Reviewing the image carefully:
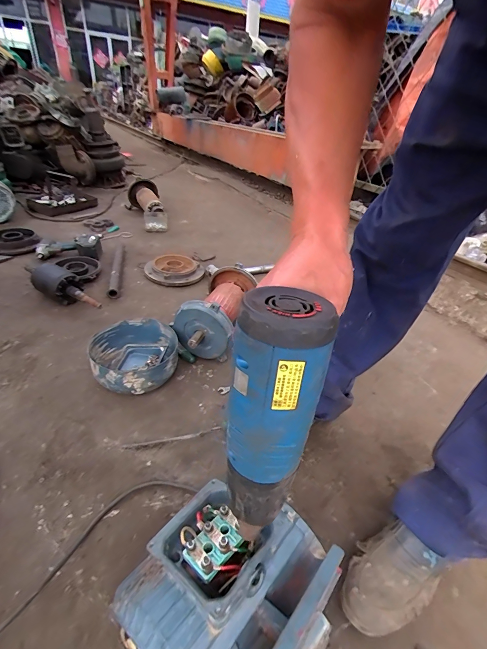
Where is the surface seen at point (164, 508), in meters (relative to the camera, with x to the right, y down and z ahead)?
(-0.148, 0.346, 0.602)

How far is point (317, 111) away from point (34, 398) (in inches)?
32.66

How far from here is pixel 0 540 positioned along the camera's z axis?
0.535 meters

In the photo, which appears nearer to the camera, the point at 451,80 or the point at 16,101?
the point at 451,80

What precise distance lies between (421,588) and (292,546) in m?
0.280

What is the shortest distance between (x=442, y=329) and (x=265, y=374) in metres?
1.227

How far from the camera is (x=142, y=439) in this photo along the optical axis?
713 mm

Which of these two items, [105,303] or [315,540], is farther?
[105,303]

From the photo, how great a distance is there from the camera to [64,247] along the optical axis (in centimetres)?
138.8

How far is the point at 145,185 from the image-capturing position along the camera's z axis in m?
1.783

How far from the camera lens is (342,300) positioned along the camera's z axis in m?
0.283

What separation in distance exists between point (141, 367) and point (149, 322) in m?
0.150

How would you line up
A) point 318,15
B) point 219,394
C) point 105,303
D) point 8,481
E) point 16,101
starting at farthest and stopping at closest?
point 16,101
point 105,303
point 219,394
point 8,481
point 318,15

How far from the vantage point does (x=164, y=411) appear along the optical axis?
788 millimetres

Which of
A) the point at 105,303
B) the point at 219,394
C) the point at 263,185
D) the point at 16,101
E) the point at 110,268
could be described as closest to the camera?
the point at 219,394

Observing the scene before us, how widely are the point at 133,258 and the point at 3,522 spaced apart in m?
1.064

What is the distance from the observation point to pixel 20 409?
2.428 feet

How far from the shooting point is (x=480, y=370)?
3.497ft

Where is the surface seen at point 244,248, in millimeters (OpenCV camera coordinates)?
(7, -402, 1700)

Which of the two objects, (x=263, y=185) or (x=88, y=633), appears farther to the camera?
(x=263, y=185)

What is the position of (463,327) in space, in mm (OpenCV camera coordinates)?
(805, 12, 1174)

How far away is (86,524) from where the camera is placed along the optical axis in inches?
22.28

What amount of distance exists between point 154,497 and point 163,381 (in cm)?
27.5
